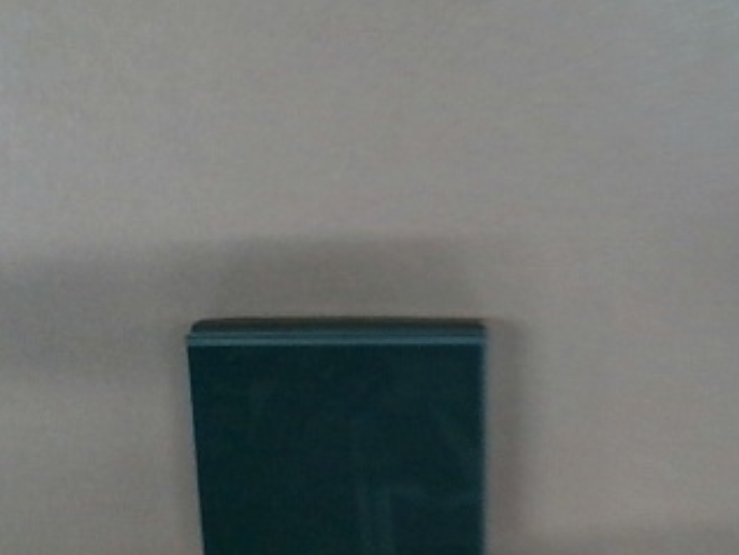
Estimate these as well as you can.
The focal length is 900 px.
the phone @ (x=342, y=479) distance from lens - 0.205 m
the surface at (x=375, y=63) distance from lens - 0.210 m
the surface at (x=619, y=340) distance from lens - 0.211 m
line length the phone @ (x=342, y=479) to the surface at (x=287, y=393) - 0.024 m
